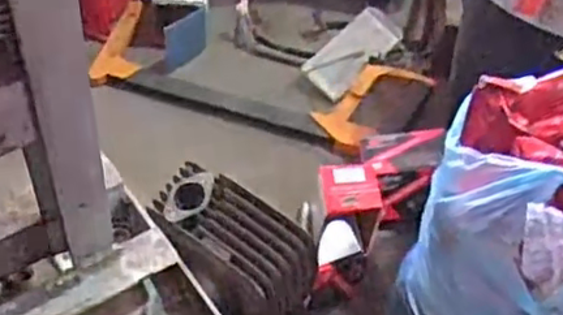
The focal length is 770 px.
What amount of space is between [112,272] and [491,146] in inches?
11.87

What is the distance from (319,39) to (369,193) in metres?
0.323

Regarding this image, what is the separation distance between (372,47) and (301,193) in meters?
0.257

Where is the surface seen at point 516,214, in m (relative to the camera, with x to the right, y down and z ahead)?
(0.156, 0.038, 0.518)

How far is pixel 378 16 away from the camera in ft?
3.371

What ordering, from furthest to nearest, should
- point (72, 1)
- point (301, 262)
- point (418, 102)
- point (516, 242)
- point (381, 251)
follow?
point (418, 102), point (381, 251), point (301, 262), point (516, 242), point (72, 1)

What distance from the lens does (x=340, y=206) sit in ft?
2.463

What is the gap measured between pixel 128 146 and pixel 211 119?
0.409 feet

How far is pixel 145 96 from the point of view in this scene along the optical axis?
3.007 feet

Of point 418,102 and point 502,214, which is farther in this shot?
point 418,102

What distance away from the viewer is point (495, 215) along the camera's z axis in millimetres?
523

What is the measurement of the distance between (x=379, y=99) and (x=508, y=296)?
0.454 metres

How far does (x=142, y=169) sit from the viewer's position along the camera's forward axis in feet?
2.566

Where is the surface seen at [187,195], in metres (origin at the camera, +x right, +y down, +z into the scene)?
(-0.087, 0.036, 0.712)

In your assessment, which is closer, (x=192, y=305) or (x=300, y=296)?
(x=192, y=305)

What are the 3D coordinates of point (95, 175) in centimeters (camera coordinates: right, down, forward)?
(-12.0, 1.1, 49.7)

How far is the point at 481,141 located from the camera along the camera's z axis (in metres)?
0.605

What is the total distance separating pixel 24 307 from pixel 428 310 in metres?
0.337

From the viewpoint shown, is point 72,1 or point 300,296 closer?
point 72,1

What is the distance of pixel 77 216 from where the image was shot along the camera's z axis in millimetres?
512

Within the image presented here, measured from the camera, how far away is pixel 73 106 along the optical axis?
42.8cm

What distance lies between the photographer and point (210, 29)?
102.3 cm

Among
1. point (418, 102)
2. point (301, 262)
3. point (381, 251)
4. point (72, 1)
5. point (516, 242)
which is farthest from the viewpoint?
point (418, 102)
